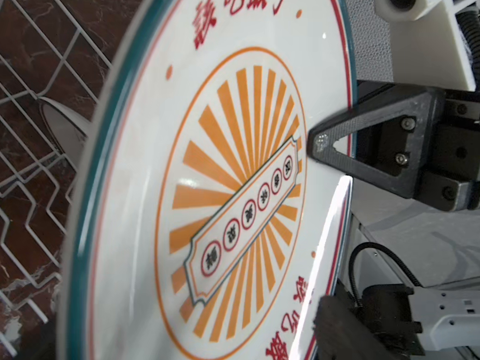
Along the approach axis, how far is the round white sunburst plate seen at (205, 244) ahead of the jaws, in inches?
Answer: approx. 1.0 in
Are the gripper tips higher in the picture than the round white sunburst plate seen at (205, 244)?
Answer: no
